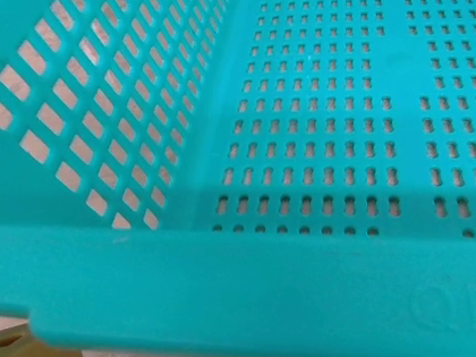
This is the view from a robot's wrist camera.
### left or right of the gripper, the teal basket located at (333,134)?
Going by the photo, right.

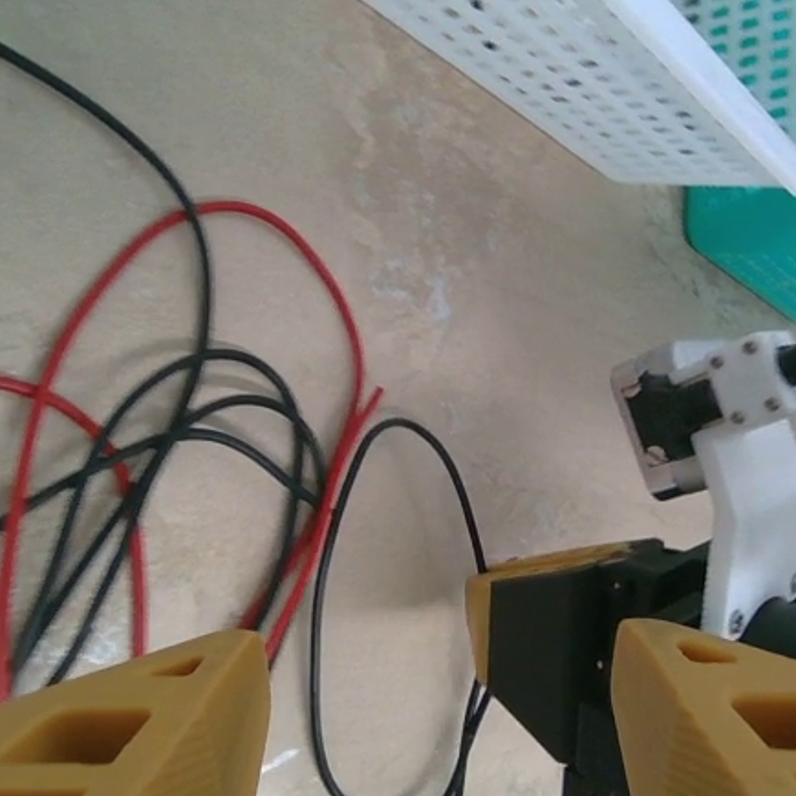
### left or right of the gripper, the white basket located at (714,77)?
Going by the photo, right.

